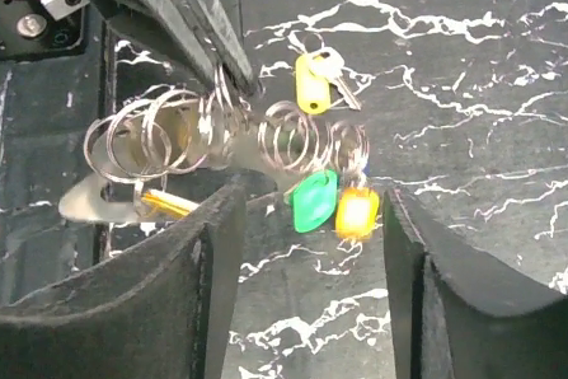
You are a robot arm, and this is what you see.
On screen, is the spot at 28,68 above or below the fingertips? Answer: above
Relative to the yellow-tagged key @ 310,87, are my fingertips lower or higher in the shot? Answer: lower
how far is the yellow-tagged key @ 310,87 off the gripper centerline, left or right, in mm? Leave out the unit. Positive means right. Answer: -10
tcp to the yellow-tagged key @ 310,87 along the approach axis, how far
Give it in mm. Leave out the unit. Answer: 183
